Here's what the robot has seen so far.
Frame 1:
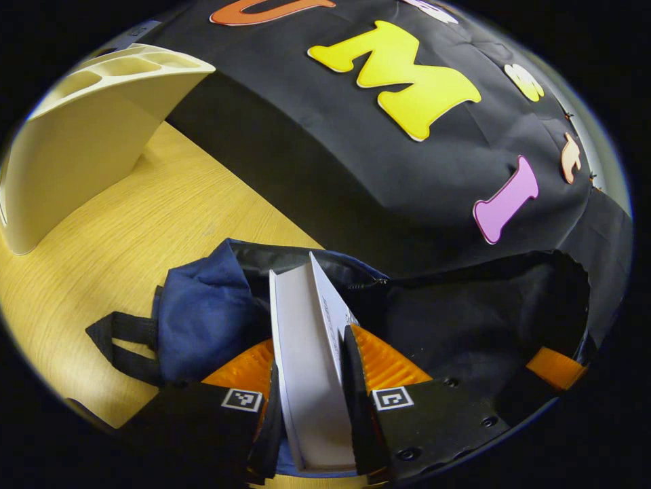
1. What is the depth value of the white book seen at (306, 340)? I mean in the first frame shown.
About 111 mm.
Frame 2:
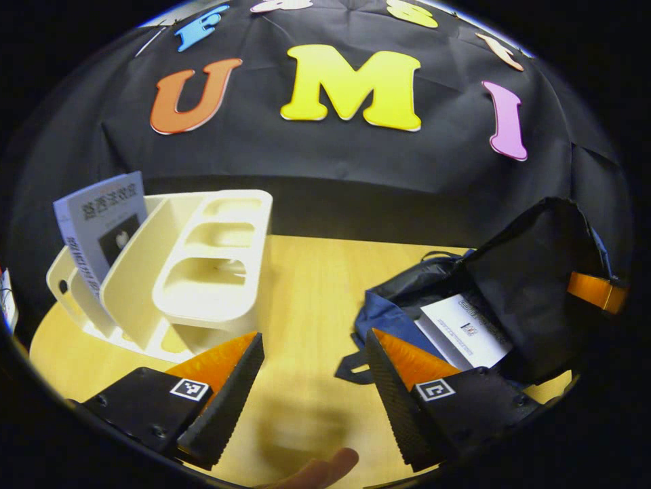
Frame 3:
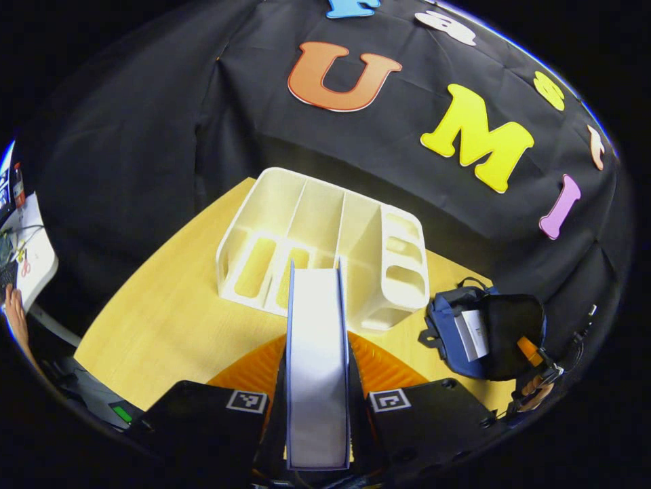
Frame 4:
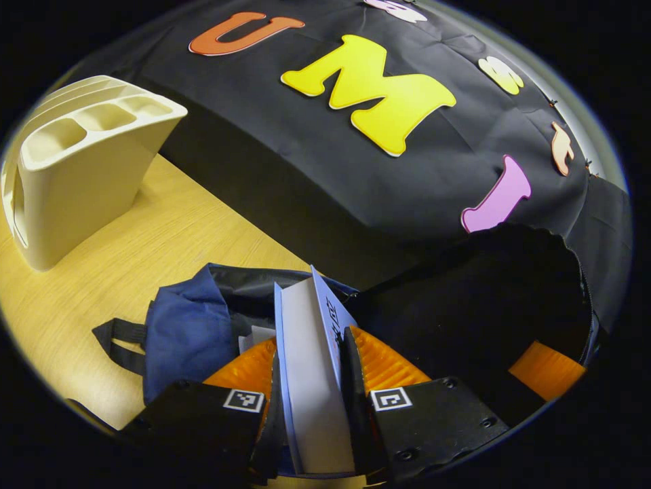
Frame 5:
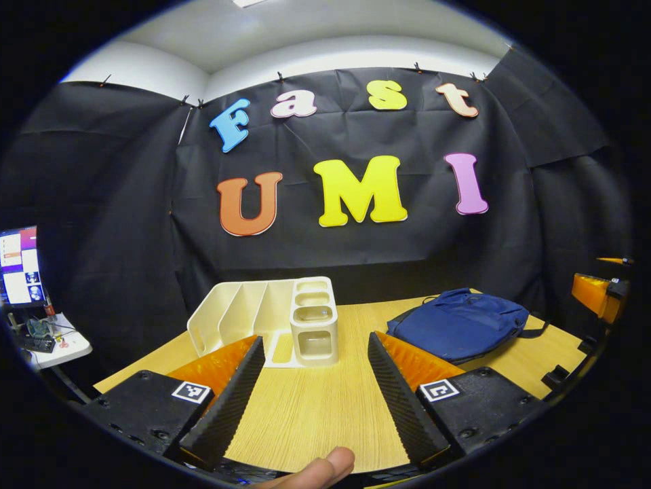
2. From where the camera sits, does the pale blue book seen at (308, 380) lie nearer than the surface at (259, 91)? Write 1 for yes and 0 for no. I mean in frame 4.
1
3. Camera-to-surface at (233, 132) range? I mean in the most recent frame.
About 843 mm.
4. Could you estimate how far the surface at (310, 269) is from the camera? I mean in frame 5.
About 819 mm.
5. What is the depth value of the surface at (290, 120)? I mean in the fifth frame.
About 812 mm.
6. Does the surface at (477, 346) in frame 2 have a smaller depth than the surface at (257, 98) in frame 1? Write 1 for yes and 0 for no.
1
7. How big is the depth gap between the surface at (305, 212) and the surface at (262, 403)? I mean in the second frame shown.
About 370 mm.
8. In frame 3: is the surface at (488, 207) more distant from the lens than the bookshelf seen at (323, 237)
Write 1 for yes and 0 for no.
1
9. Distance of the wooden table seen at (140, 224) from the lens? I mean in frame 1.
About 168 mm.
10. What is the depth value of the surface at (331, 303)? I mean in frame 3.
About 136 mm.
